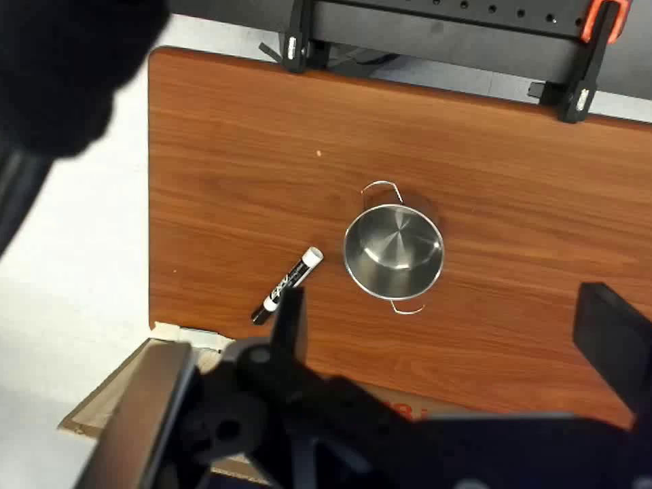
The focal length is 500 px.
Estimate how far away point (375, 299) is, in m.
0.56
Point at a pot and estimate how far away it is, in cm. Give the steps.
Position in the image: (394, 251)
Opposite edges: (347, 229), (439, 275)
Size in the image = √((439 - 347)² + (275 - 229)²) = 103 px
True size ≈ 10.1 cm
Depth = focal length · true size / size in the image = 500 · 10.1 / 103 = 49.0 cm
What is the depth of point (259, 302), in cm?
58.2
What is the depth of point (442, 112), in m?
0.47
